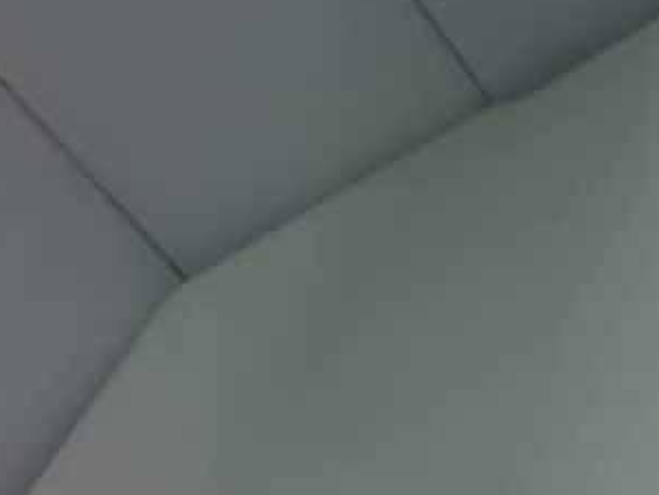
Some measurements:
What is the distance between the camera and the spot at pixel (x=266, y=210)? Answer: around 46.2 in
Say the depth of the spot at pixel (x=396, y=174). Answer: around 41.4 in
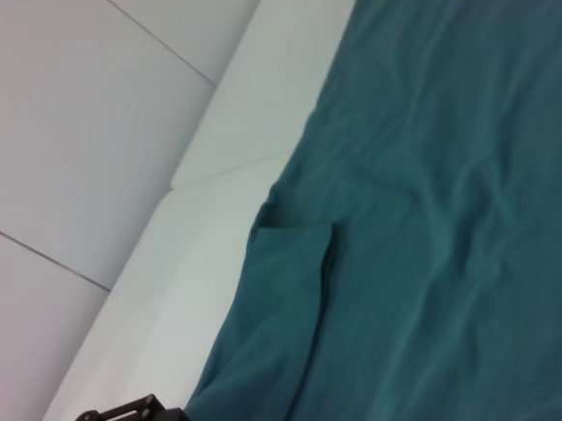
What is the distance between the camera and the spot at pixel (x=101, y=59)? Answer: around 35.8 in
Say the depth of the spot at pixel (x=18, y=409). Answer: around 32.1 in
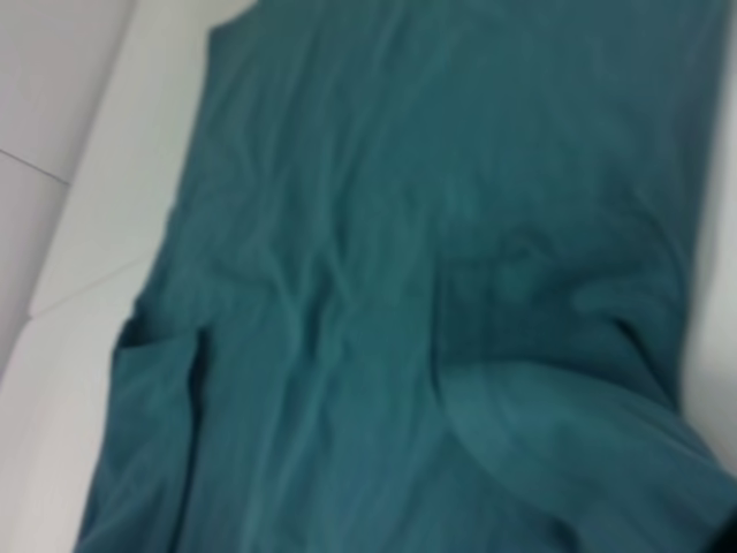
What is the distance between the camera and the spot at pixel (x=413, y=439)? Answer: around 13.4 in
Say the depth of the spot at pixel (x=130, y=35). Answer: around 43.0 in
